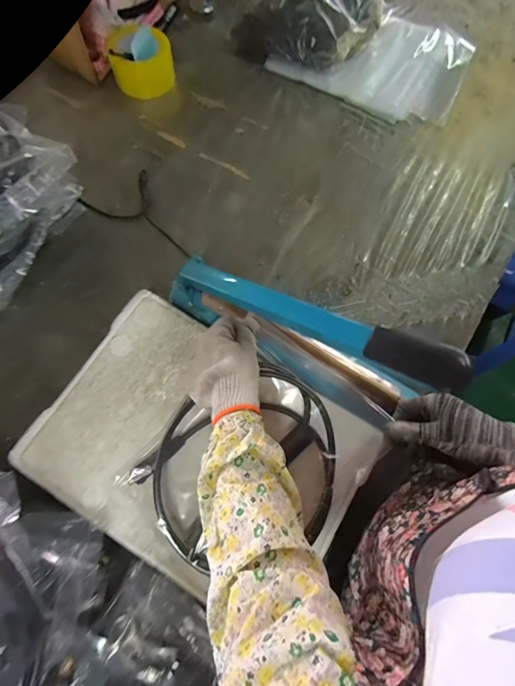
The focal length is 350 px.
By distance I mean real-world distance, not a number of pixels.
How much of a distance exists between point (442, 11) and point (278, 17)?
0.411 meters

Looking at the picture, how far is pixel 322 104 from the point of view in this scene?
70.4 centimetres

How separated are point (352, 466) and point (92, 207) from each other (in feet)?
1.958

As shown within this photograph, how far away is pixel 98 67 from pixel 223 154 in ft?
0.996

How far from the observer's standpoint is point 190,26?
0.764 metres

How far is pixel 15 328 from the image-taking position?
1.836 feet

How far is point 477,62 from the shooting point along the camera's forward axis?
76.4cm

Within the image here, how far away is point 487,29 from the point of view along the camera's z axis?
2.594 ft

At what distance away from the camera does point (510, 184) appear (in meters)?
0.672

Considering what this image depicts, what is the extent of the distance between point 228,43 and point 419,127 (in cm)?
44.2

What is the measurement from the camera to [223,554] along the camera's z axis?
28.8cm

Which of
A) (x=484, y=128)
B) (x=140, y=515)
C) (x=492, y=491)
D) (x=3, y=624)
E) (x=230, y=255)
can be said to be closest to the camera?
(x=492, y=491)

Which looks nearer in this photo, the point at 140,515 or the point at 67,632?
the point at 67,632

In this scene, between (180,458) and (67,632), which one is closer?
(67,632)

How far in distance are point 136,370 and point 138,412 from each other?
57 mm

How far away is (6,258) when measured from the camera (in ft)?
1.765

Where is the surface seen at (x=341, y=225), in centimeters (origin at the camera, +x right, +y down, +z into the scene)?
(14.9, -20.9, 62.9)

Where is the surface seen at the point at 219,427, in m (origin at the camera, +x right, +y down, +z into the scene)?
(-0.039, 0.086, 0.360)

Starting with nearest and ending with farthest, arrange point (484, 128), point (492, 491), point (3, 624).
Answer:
point (492, 491) → point (3, 624) → point (484, 128)

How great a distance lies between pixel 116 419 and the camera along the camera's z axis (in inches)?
18.32

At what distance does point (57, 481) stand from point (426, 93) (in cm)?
95.0

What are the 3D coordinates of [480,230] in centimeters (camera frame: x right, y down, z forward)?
(40.4, -20.4, 64.0)

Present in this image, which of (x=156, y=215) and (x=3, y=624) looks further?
(x=156, y=215)
